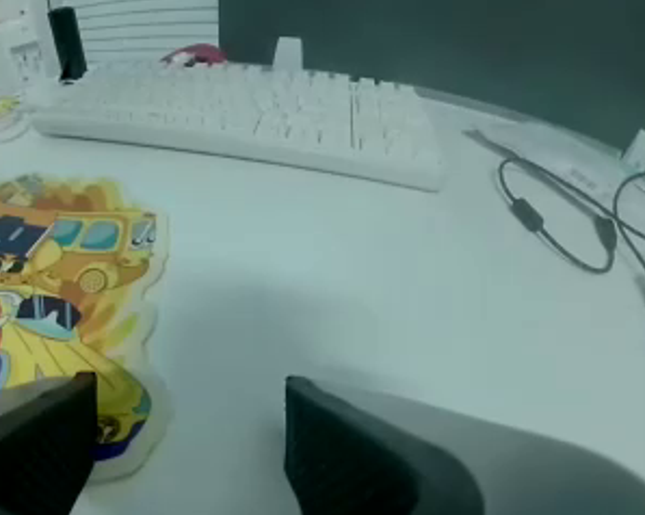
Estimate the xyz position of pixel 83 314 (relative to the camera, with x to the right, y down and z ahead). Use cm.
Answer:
(-10.0, 2.9, 11.5)

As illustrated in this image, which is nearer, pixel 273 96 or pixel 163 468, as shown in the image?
pixel 163 468

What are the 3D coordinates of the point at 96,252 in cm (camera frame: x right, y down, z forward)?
(-11.5, 0.0, 14.1)

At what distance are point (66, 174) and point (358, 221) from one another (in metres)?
0.212

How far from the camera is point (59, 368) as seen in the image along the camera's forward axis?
0.096 metres

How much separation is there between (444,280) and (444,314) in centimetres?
2.5

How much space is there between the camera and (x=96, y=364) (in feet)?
0.338

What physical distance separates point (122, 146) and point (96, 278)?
0.155m

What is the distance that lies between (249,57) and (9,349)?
0.467 meters

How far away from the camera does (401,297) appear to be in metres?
0.172

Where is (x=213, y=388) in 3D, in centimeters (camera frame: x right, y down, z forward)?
(-3.7, 5.0, 11.4)

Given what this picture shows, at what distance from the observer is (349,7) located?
368 millimetres

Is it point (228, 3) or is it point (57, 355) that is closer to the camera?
point (57, 355)

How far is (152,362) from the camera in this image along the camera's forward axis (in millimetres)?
113

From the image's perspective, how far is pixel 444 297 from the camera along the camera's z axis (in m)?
0.178

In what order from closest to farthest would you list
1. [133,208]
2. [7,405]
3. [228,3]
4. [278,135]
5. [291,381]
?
1. [7,405]
2. [291,381]
3. [133,208]
4. [278,135]
5. [228,3]

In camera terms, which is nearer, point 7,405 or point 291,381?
point 7,405

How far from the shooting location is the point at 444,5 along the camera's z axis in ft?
1.175

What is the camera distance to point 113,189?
0.598 ft

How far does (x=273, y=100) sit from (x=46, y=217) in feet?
0.660

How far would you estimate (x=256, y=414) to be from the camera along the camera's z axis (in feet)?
0.370

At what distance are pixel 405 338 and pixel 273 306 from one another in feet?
0.197

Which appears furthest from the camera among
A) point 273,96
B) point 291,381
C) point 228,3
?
point 228,3
